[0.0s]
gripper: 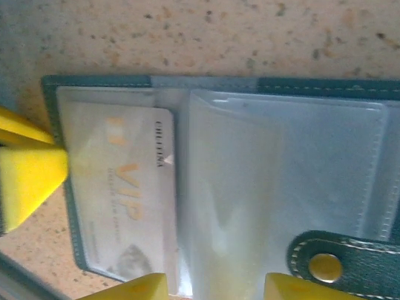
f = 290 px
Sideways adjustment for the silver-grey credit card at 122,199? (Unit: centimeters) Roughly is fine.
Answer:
4 centimetres left
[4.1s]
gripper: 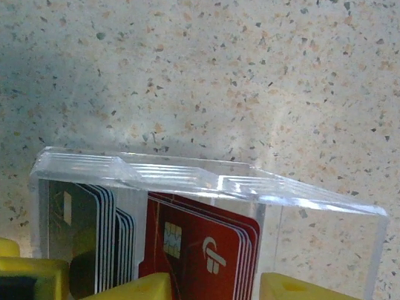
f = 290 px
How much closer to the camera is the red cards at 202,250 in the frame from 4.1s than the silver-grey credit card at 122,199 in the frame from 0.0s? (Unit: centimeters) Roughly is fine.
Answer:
5 centimetres
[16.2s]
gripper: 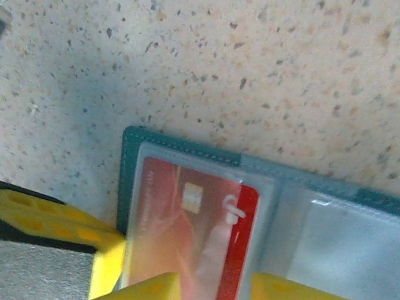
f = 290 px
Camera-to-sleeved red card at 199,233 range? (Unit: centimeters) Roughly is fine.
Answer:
Around 12 centimetres
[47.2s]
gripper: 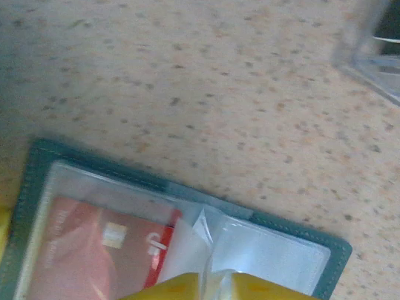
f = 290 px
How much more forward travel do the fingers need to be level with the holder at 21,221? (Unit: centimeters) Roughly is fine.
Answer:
Around 4 centimetres
